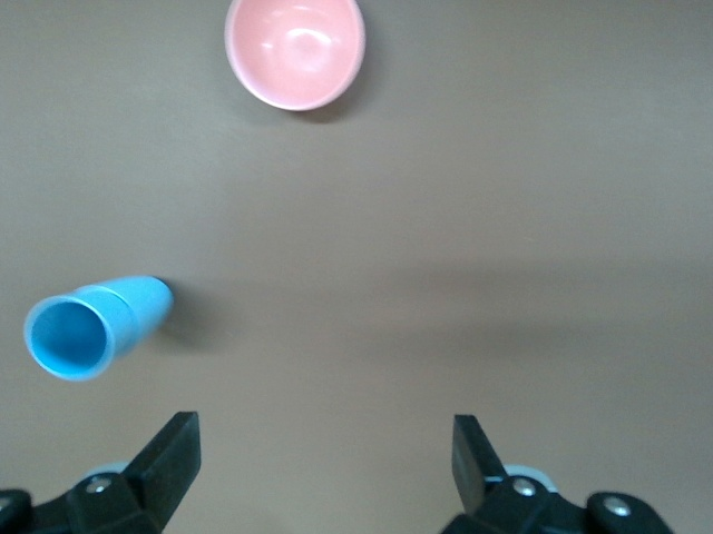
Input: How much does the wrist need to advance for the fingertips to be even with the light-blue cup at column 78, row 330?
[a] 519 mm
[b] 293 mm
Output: b
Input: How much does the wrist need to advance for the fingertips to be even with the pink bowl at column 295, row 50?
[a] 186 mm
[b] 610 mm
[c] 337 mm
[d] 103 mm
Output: c
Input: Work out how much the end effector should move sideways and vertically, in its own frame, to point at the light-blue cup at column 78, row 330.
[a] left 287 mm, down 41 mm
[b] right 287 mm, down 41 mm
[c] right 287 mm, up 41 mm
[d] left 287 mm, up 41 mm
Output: a
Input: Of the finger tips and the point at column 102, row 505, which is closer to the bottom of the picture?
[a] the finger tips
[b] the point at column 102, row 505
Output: b
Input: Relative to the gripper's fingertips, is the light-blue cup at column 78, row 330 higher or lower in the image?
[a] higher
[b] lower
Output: a
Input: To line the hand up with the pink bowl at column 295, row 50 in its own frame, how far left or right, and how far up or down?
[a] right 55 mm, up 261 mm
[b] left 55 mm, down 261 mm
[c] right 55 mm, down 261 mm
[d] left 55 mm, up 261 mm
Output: d
